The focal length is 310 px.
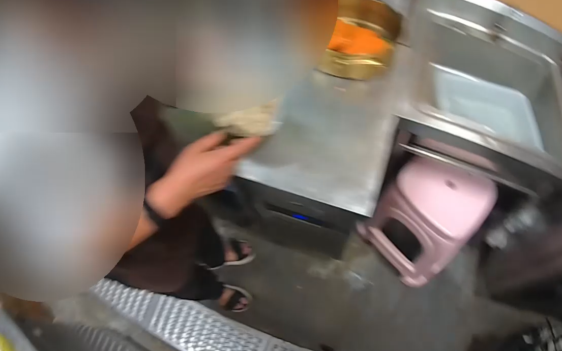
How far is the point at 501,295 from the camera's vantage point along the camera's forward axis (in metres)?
0.988

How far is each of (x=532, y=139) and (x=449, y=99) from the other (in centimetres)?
30.5

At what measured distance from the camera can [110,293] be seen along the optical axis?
1.352 metres

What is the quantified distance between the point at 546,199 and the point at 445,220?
0.354 metres

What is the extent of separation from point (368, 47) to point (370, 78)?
88 millimetres

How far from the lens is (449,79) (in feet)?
2.769

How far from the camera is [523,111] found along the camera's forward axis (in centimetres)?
76.6

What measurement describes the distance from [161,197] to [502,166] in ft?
2.878

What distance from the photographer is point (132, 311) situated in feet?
4.266

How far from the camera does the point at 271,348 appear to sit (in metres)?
1.179

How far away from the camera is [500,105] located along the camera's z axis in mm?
794

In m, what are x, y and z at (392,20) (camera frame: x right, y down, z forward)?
(0.311, -0.447, 0.772)

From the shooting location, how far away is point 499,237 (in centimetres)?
100.0

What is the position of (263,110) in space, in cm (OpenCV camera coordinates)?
(-3.5, -13.1, 61.7)

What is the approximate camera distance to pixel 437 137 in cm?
76.1

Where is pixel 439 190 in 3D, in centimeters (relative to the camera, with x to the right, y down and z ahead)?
(48.3, 4.3, 87.1)
